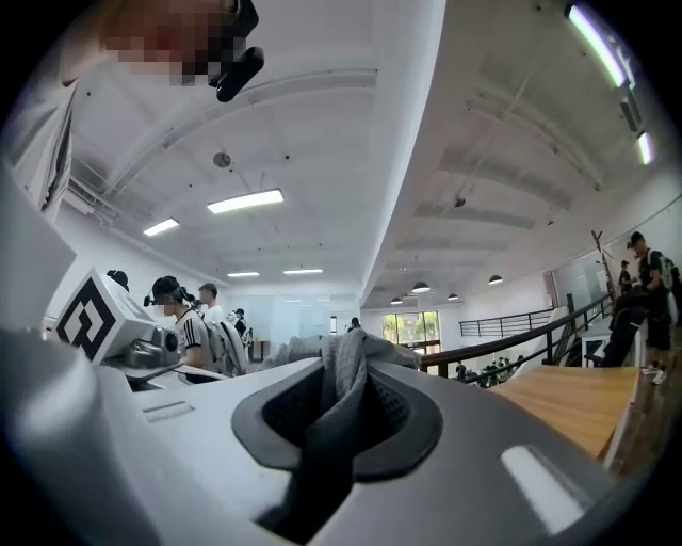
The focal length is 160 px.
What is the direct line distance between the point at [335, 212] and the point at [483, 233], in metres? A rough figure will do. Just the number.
4.39
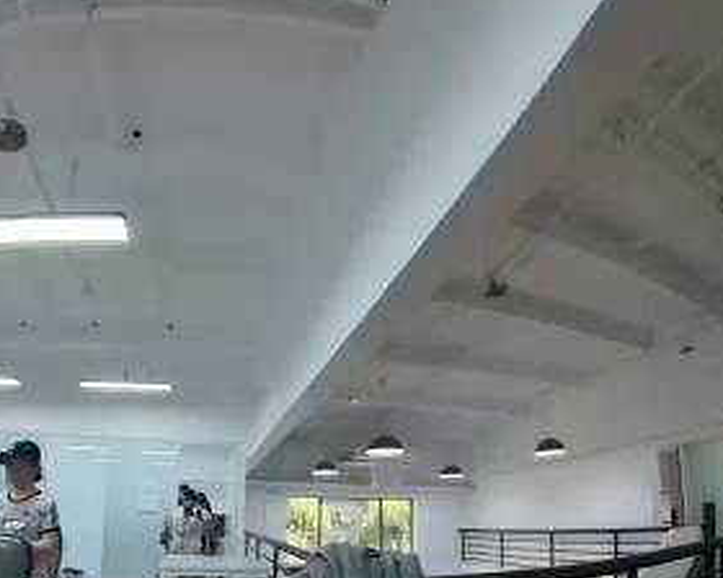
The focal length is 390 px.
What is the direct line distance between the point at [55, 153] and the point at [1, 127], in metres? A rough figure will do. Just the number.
1.22
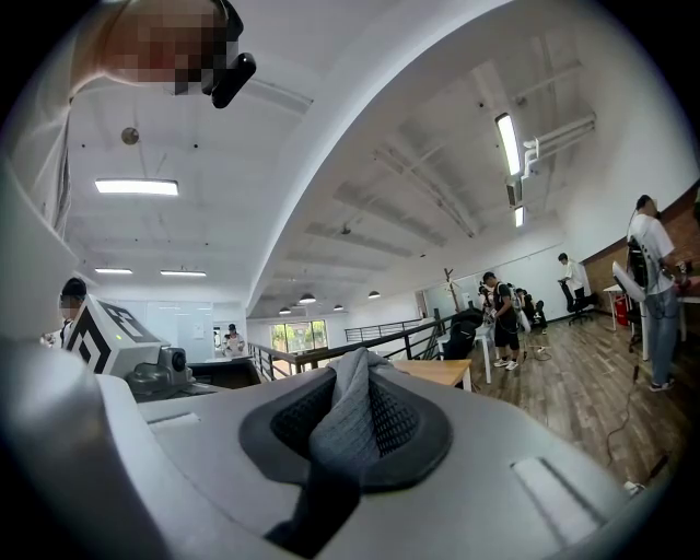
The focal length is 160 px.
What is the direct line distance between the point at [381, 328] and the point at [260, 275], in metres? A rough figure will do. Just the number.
5.24
